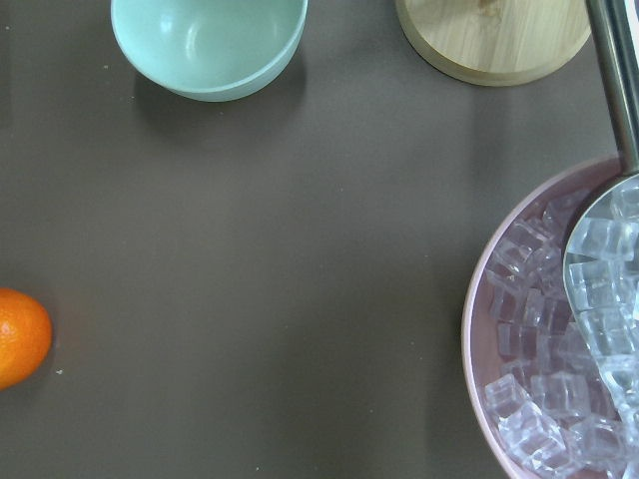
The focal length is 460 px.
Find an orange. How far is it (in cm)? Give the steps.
Position in the image: (25, 323)
Endpoints: (25, 294), (25, 378)
Span in the image = 378 − 294 = 84 px
Actual span ≈ 5.8 cm
Distance = focal length × actual span / span in the image = 460 × 5.8 / 84 = 31.8 cm
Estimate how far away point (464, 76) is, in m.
0.343
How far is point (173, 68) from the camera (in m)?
0.347
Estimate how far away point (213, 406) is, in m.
0.327
